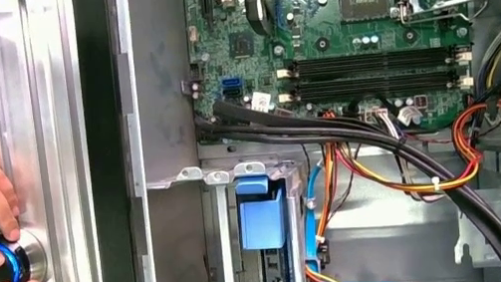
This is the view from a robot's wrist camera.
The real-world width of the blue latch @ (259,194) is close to 1.0 in.
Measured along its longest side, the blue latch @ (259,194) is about 1.6 in.
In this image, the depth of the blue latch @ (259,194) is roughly 8.6 in.
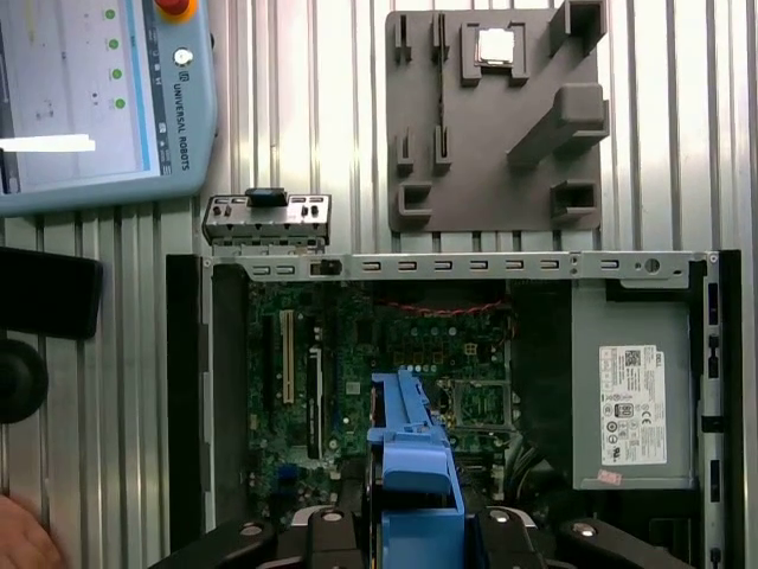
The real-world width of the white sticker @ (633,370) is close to 1.7 in.
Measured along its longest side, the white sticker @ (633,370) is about 3.0 in.
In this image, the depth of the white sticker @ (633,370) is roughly 11.9 in.
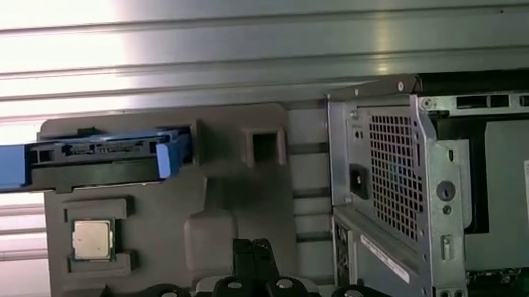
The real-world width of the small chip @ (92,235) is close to 1.3 in.
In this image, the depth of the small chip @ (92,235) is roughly 13.1 in.
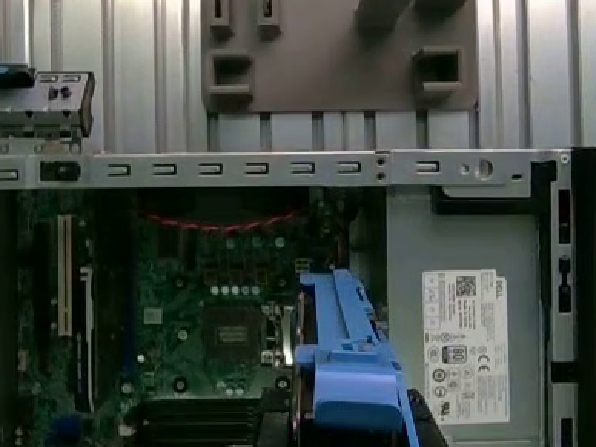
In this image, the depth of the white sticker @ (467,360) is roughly 12.0 in.
